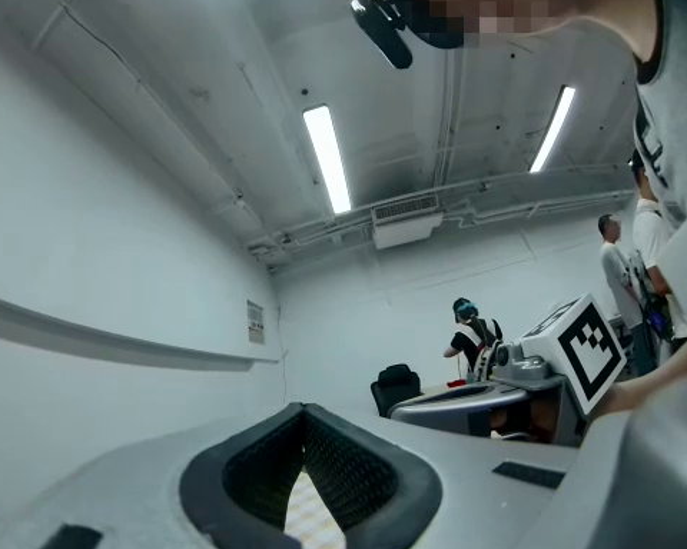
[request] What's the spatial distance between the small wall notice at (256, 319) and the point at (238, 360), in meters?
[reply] 0.627
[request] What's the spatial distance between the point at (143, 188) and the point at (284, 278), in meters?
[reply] 2.472
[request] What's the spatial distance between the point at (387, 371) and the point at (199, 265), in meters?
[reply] 2.232
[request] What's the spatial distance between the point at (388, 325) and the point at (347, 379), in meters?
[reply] 0.961
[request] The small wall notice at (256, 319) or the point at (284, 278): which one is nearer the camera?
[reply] small wall notice at (256, 319)
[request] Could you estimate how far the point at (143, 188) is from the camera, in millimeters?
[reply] 1265
